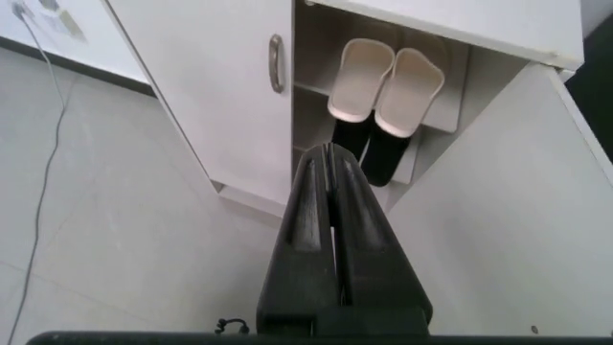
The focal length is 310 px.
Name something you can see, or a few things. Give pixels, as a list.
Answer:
- door (498, 211)

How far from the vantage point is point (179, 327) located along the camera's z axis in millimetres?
1003
